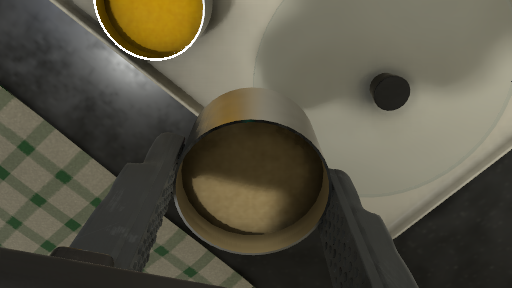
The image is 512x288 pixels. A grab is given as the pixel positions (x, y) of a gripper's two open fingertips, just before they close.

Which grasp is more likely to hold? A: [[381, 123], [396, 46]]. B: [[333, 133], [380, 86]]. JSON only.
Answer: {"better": "A", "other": "finger_hits_object"}

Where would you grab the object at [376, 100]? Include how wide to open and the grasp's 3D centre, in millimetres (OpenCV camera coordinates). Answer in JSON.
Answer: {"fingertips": [[359, 110], [410, 61]], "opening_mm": 46, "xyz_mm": [89, -40, 250]}

